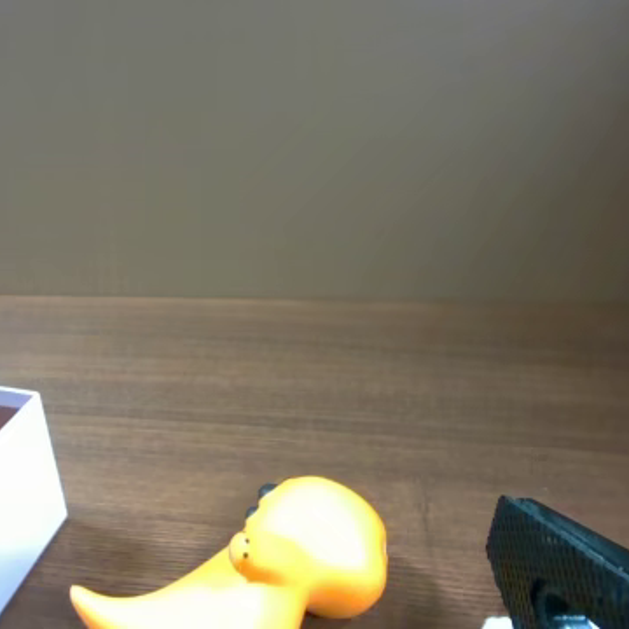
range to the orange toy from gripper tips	16.8 centimetres
